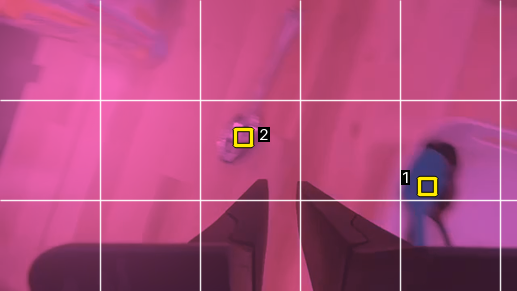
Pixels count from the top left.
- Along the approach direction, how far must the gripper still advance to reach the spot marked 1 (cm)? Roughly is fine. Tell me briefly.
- 12cm along the approach axis.
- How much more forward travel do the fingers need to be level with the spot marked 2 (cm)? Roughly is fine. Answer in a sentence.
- It's 16cm.
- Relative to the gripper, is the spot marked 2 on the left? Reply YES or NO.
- YES
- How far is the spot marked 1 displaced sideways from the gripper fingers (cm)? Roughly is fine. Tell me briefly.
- About 15cm to the right.
